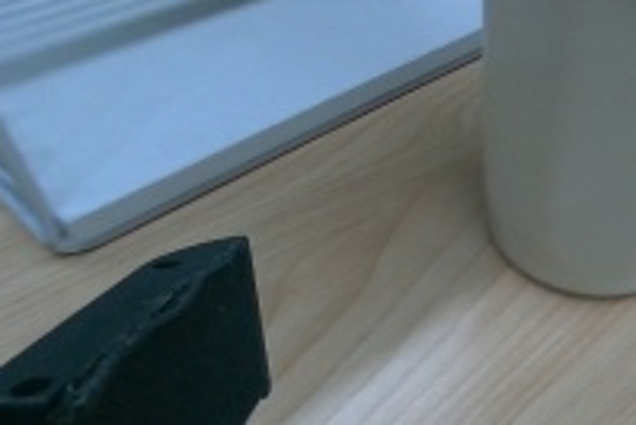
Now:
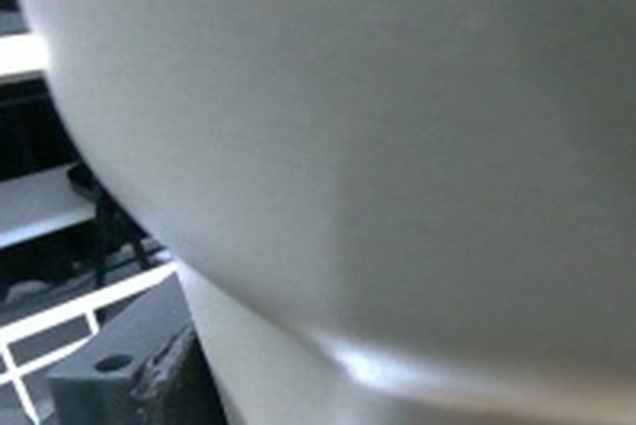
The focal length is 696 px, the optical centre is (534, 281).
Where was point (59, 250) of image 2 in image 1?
out of view
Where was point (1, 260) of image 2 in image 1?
out of view
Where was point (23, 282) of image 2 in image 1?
out of view
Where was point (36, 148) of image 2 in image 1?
out of view
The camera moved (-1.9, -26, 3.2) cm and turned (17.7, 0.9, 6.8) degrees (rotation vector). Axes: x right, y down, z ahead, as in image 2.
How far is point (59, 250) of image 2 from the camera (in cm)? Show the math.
In image 1: out of view, so can't triangulate
Depth by eye ≈ 184.7 cm
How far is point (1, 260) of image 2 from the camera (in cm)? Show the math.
In image 1: out of view, so can't triangulate
Depth by eye ≈ 176.5 cm
